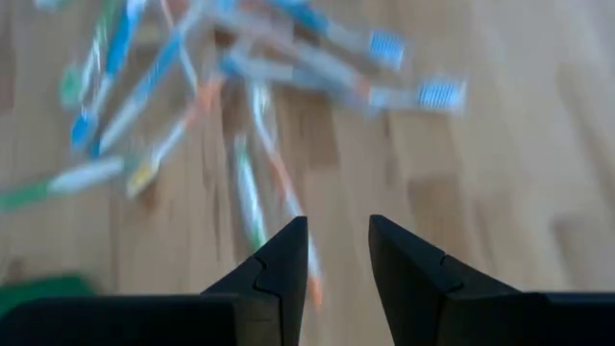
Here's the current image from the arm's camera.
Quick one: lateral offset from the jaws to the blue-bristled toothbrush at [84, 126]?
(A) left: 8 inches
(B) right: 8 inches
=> A
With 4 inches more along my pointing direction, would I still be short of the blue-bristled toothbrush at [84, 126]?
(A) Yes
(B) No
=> A
